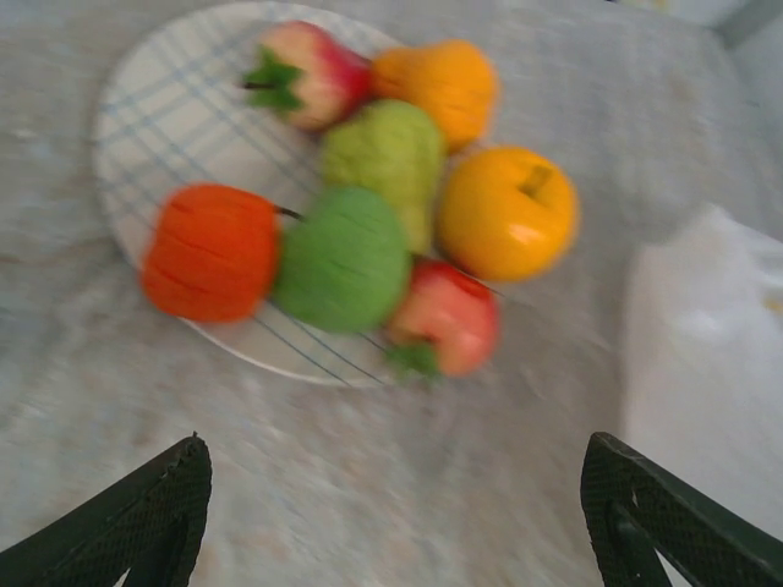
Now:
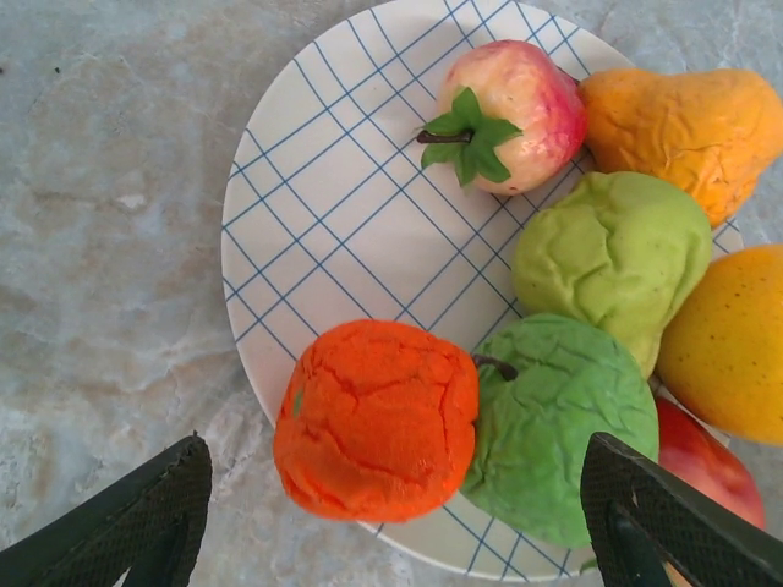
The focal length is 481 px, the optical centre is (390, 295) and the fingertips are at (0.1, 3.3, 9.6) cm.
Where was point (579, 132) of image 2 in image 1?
[356, 82]
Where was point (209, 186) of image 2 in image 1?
[87, 125]
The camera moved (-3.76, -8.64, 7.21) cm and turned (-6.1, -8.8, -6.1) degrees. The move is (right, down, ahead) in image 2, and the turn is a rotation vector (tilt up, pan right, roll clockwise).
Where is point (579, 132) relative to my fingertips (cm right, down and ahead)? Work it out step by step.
In image 1: (356, 82)
Lens distortion: small
With the camera's turn undone = (356, 82) rotated by (6.1, 8.8, 6.1) degrees = (457, 18)
Parallax in x = 457 - 579 = -122 px
Pixels from centre = 457 - 390 = 67 px
Depth = (focal length × move right - pixels from centre × move ahead) / parallax = (481 × (-3.76) - 67 × 7.21) / (-122) = (-1808.56 - 483.07) / (-122) = -2291.63 / (-122) = 18.8 cm
Right of the camera = (x - centre x) × depth / focal length = (579 - 390) × 18.8 / 481 = 7.4 cm
Down from the camera = (y - centre y) × depth / focal length = (132 - 295) × 18.8 / 481 = -6.4 cm
From the fingertips = (right, down, depth) - fingertips = (7.4, -6.4, 18.8) - (0.1, 3.3, 9.6) = (7.3, -9.7, 9.2) cm
If I closed now, would that point be between the fingertips? no
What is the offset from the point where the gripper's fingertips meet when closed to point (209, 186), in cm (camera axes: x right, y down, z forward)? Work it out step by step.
In image 1: (87, 125)
Lens distortion: small
With the camera's turn undone = (87, 125) rotated by (6.1, 8.8, 6.1) degrees = (192, 54)
Parallax in y = 54 - 186 = -132 px
Pixels from centre = 54 - 295 = -241 px
Depth = (focal length × move down - pixels from centre × move ahead) / parallax = (481 × (-8.64) - (-241) × 7.21) / (-132) = (-4155.84 - (-1737.61)) / (-132) = -2418.23 / (-132) = 18.3 cm
Right of the camera = (x - centre x) × depth / focal length = (209 - 390) × 18.3 / 481 = -6.9 cm
Down from the camera = (y - centre y) × depth / focal length = (186 - 295) × 18.3 / 481 = -4.1 cm
From the fingertips = (right, down, depth) - fingertips = (-6.9, -4.1, 18.3) - (0.1, 3.3, 9.6) = (-7.0, -7.4, 8.7) cm
If I closed now, would that point be between the fingertips? no
